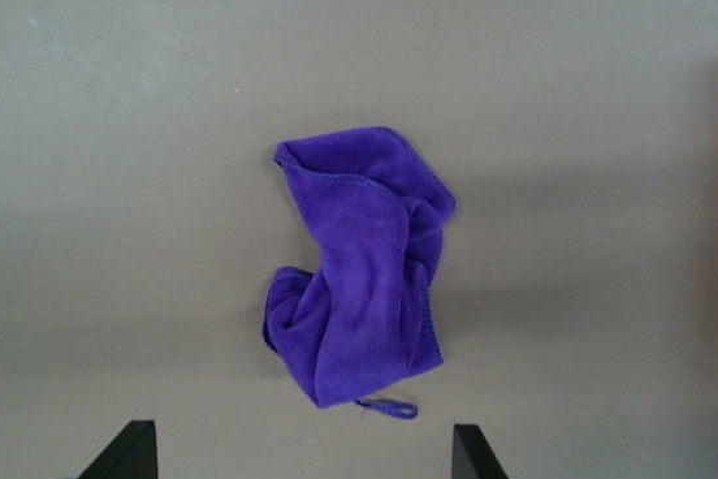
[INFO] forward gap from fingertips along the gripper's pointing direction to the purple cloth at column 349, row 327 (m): 0.134
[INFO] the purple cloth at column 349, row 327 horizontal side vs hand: right
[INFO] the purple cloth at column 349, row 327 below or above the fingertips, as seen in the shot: above
